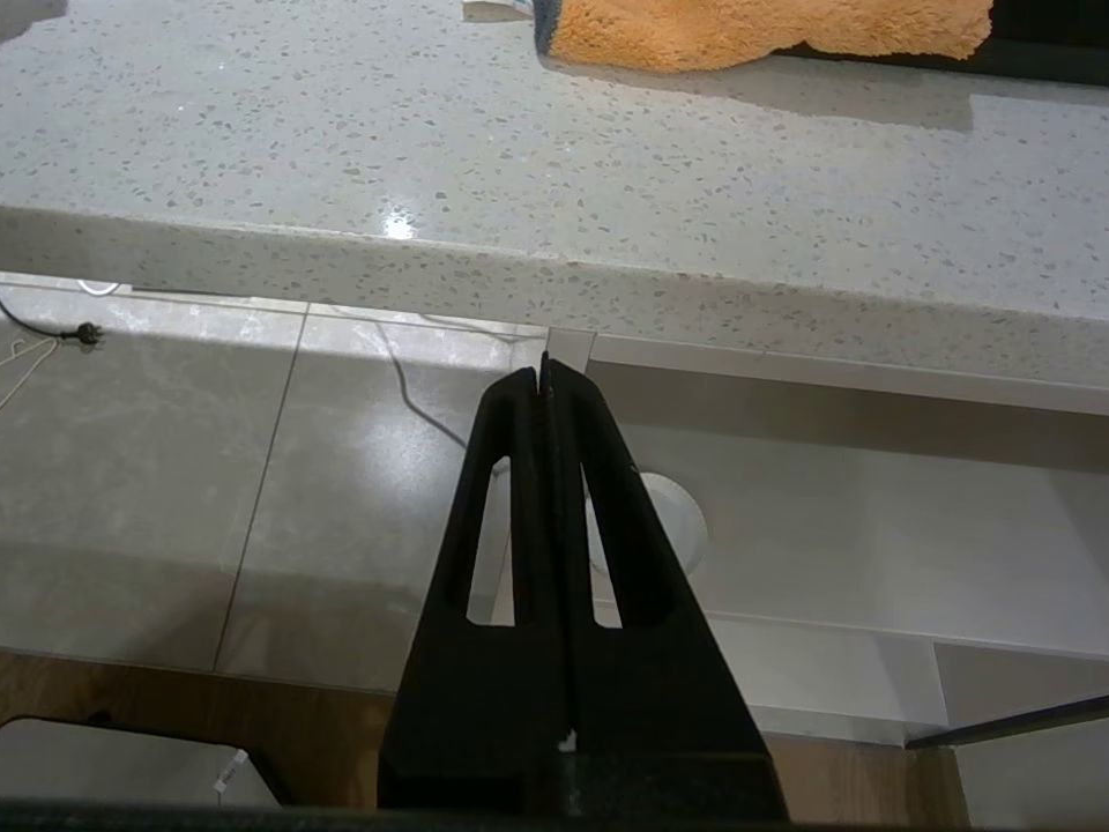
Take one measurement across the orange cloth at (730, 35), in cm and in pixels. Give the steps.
Physical size ≈ 17.3 cm
Opposite edges: (537, 35), (988, 35)
Size in pixels = 988 − 537 = 451 px
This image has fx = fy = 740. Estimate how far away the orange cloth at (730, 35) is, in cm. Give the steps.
Distance = focal length × physical size / size in pixels = 740 × 17.3 / 451 = 28.4 cm
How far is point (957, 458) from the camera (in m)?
0.625
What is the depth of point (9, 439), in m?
1.169
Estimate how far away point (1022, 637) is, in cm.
56.1
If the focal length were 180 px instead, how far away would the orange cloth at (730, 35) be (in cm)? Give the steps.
Distance = focal length × physical size / size in pixels = 180 × 17.3 / 451 = 6.9 cm
